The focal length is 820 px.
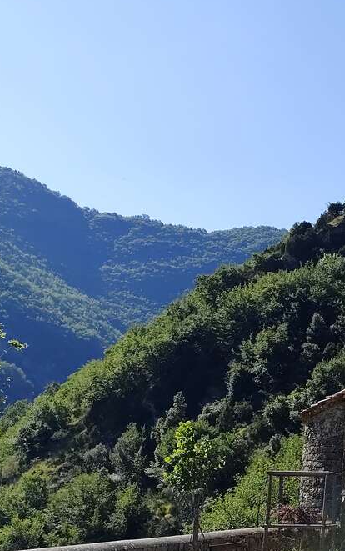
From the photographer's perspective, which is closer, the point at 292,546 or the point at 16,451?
the point at 292,546

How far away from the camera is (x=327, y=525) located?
1427 cm

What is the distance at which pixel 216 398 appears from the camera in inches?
2113

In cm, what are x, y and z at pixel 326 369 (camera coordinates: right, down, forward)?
(879, 538, 4633)

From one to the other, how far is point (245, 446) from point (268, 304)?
1622 centimetres

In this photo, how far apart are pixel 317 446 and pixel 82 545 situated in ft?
29.3

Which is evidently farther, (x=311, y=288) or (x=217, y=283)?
(x=217, y=283)

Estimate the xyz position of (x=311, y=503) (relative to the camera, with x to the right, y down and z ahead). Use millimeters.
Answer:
(3185, 5221, 18416)

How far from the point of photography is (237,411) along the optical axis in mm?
49703

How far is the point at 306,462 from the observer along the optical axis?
1899 cm

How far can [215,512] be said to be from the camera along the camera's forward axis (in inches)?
1380

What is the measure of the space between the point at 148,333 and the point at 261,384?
15849 mm

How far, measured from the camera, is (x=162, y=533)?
3853 centimetres

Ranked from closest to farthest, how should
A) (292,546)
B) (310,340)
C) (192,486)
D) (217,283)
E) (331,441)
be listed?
(192,486), (292,546), (331,441), (310,340), (217,283)

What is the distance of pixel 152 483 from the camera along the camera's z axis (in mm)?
47344

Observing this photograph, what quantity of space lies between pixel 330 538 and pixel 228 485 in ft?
94.4

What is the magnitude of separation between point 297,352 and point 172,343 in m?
9.89

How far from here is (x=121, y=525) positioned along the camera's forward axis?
39.8m

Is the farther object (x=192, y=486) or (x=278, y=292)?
(x=278, y=292)

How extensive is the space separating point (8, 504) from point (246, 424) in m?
14.6

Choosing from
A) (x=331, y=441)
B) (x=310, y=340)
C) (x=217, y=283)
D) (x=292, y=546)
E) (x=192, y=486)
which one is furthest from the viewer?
(x=217, y=283)

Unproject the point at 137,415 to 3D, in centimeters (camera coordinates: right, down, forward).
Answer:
(-237, 956, 5554)

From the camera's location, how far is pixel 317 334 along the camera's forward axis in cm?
5409
